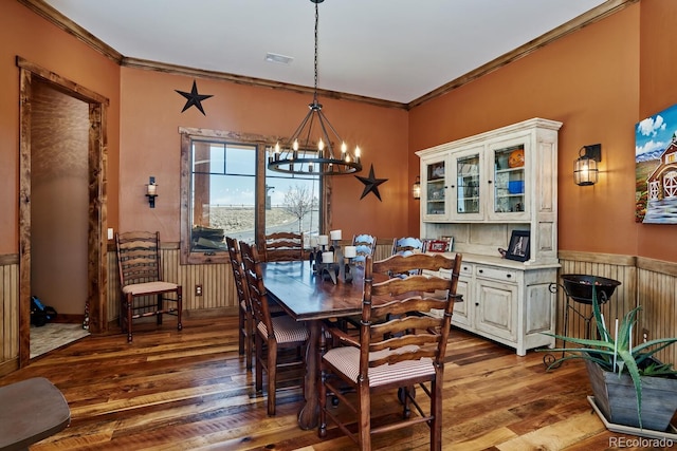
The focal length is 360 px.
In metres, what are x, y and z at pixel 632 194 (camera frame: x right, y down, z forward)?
(2.45, -0.26, 3.02)

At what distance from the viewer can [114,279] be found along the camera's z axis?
4.25 meters

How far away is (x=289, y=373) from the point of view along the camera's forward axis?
3.02 metres

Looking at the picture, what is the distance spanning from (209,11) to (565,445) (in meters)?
4.26

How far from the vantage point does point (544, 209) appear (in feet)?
11.5

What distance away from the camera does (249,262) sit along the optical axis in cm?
243

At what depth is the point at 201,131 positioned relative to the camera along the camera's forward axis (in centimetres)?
468

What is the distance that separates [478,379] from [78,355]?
140 inches

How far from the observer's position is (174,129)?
4.57 m

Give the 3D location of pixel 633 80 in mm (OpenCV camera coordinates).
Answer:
(2453, -1207, 3018)

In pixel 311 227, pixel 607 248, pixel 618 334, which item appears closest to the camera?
pixel 618 334

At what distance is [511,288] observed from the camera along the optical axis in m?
3.47

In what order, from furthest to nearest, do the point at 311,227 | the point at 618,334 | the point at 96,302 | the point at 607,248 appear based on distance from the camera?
the point at 311,227 > the point at 96,302 > the point at 607,248 > the point at 618,334

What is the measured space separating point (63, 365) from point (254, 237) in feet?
8.09

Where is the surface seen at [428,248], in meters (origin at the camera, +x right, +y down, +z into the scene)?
(1.20, 0.31, 4.82)

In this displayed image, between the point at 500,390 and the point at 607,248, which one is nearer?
the point at 500,390

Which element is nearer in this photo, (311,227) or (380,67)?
(380,67)

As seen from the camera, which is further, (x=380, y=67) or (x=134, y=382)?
(x=380, y=67)

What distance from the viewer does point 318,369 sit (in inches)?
87.9

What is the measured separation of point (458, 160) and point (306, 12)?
7.67ft

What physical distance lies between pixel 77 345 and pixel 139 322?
32.5 inches

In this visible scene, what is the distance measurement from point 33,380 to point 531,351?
12.3ft

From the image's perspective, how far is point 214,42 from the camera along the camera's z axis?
12.9 feet
